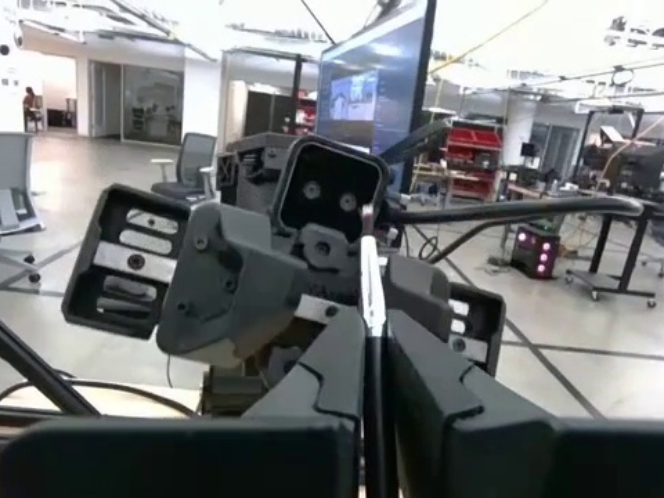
Query: How far is the surface at x=527, y=109 to the surface at x=468, y=134? Report lengths in centimetres.
Result: 74 cm.
Query: Determine whether the surface at x=527, y=109 or the surface at x=545, y=399 is closer to the camera.
Result: The surface at x=545, y=399.
Query: Is the surface at x=108, y=134 nearer to the camera than the surface at x=411, y=468, or the other way round?
Result: The surface at x=411, y=468.
Query: What's the distance from my viewpoint to the surface at x=281, y=83? Report lengths in centimetres.
Result: 548 cm.
Query: I'd like the distance from the camera to the surface at x=468, y=168. Report lengths in centimetres.
Result: 581 cm.
Query: dist the surface at x=281, y=83 to the surface at x=545, y=399? Report lengths in centimetres.
Result: 450 cm.
